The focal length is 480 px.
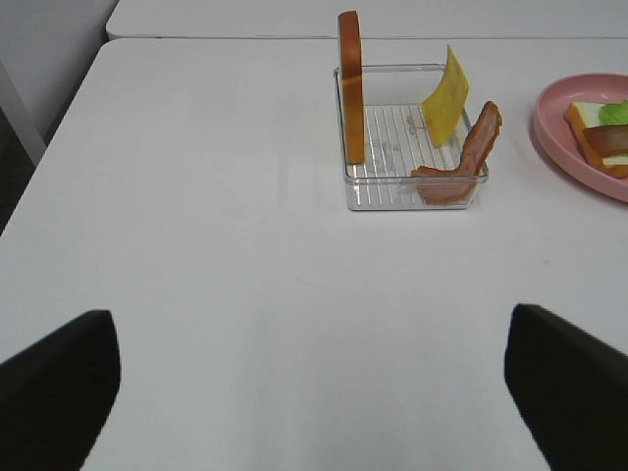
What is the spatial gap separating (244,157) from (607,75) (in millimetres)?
444

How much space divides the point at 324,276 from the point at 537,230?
0.211m

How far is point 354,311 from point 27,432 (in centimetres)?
33.2

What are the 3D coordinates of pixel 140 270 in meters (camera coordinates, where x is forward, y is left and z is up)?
(0.427, 0.150, -0.049)

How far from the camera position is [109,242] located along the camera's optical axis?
0.447 m

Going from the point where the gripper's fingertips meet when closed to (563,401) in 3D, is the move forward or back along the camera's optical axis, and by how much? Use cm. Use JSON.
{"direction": "back", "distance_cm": 2.2}

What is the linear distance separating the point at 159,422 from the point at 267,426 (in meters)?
0.076

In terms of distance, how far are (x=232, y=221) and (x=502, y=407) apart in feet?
0.909

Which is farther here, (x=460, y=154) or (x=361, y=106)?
(x=460, y=154)

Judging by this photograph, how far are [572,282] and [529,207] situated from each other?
0.289 feet

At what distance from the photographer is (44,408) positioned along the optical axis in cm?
9.0

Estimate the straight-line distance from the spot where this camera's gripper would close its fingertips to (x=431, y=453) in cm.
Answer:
26.0

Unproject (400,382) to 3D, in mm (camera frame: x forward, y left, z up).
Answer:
(363, -66, -125)

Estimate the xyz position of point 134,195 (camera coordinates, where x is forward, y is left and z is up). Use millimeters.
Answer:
(487, 177, 18)

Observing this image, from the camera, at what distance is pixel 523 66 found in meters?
0.650

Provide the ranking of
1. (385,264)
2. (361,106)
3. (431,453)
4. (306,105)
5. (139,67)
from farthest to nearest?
(139,67) → (306,105) → (361,106) → (385,264) → (431,453)

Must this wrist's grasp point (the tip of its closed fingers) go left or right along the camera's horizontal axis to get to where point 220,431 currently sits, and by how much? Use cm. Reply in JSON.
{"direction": "left", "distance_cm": 6.4}

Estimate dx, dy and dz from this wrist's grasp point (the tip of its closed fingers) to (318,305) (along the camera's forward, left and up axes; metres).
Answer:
(0.285, -0.005, -0.045)

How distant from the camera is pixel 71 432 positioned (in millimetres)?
99

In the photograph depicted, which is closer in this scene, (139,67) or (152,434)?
(152,434)

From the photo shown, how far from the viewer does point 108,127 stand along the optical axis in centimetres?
55.7

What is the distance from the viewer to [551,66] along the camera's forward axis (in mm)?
650

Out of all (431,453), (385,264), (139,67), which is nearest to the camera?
(431,453)

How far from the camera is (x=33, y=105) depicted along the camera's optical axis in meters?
0.560

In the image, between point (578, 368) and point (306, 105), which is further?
point (306, 105)

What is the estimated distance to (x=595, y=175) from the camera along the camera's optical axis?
18.84 inches

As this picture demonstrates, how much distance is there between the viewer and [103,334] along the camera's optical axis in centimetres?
11.2
